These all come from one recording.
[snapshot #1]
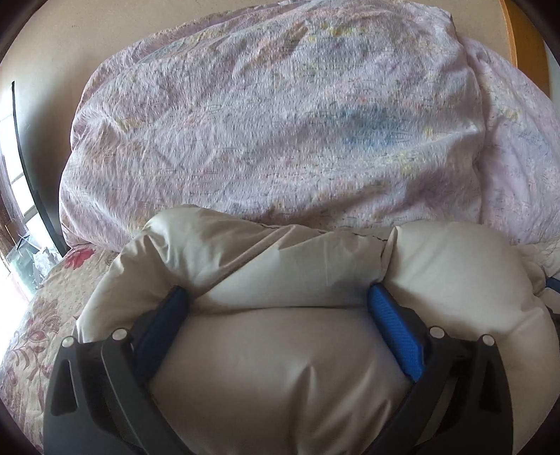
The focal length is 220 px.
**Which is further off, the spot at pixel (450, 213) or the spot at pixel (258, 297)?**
the spot at pixel (450, 213)

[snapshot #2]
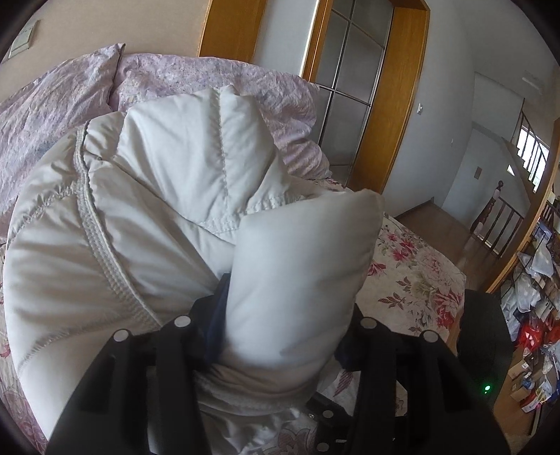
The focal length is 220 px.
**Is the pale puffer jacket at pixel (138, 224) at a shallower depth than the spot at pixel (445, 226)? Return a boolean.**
true

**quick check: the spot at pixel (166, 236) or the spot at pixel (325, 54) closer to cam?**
The spot at pixel (166, 236) is closest.

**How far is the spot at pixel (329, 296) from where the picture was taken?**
Its depth is about 7.3 centimetres.

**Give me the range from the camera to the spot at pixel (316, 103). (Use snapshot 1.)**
The spot at pixel (316, 103) sits about 15.1 centimetres away.

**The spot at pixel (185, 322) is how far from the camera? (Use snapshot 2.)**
Its depth is about 7.4 centimetres.

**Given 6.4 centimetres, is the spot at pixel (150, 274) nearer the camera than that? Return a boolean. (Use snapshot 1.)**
false

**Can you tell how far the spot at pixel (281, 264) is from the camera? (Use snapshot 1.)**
About 10.1 centimetres from the camera.

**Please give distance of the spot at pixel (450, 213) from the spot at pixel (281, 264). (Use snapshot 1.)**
roughly 15.3 centimetres

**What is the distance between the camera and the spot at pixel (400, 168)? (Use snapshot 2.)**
Roughly 154.0 centimetres from the viewpoint.

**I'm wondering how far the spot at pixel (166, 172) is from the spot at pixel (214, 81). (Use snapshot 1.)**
10.1 centimetres

